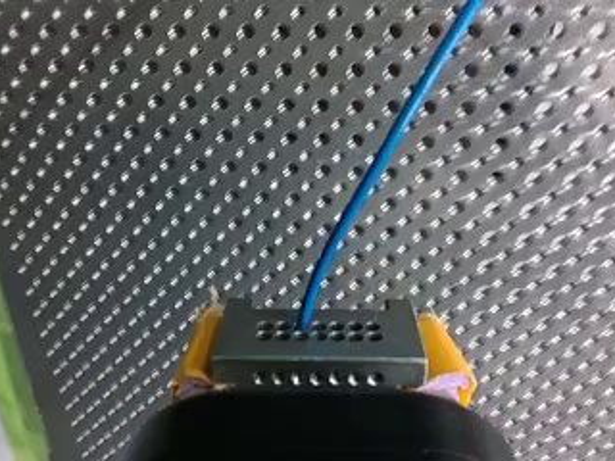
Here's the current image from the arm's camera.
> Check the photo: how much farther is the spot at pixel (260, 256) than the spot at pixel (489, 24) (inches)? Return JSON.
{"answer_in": 3.7}
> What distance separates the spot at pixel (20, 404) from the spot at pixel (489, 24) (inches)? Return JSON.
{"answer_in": 19.1}
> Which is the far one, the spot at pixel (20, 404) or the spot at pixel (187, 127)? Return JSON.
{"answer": "spot at pixel (20, 404)"}
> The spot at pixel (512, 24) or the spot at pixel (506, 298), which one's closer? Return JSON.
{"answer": "spot at pixel (512, 24)"}
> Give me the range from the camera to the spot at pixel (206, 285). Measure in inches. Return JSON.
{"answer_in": 16.2}
